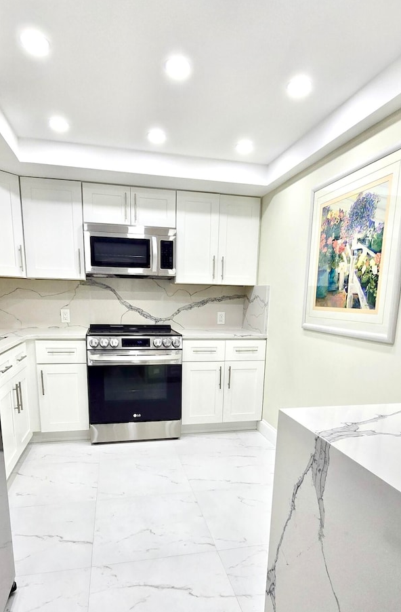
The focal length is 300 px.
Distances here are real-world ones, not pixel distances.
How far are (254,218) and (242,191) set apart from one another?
0.29 m

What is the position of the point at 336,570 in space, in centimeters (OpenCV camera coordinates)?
(31, 60, 69)

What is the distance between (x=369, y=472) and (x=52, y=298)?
301cm

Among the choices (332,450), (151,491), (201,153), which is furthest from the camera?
(201,153)

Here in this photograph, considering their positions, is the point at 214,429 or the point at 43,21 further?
the point at 214,429

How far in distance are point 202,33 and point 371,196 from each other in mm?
1136

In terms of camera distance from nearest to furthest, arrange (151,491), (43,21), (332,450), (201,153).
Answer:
1. (332,450)
2. (43,21)
3. (151,491)
4. (201,153)

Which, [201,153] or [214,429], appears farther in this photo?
[214,429]

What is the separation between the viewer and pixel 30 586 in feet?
4.47

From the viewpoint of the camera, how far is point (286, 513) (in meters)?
0.91

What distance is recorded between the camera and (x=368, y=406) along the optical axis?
38.1 inches

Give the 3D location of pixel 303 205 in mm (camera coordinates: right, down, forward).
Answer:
(789, -762, 2314)

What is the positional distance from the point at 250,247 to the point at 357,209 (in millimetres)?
1331

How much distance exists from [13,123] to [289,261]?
219 cm

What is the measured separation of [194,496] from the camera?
6.49ft

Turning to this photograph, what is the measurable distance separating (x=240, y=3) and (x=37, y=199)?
83.2 inches

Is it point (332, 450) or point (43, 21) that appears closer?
point (332, 450)

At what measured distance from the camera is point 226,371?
2846 millimetres

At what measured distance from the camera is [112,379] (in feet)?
8.53

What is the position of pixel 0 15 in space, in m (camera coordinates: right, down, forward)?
(-0.80, -1.17, 1.24)

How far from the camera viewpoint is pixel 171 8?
119 cm

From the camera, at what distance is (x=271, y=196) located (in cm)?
280

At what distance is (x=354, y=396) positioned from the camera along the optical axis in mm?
1758
